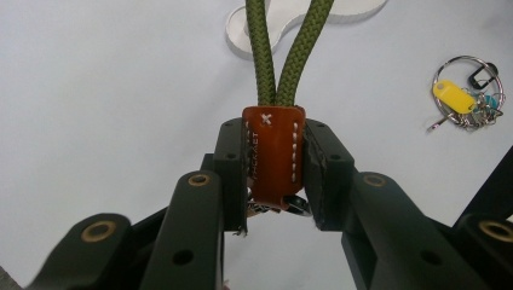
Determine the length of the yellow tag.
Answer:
Approx. 48 millimetres.
